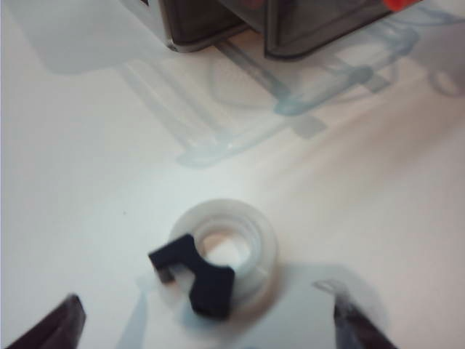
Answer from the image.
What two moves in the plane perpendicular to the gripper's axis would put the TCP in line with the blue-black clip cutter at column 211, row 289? 0.2 centimeters to the left, then 2.5 centimeters down.
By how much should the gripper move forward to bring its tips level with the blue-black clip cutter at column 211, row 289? 2.9 centimeters.
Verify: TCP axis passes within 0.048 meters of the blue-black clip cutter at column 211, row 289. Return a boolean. True
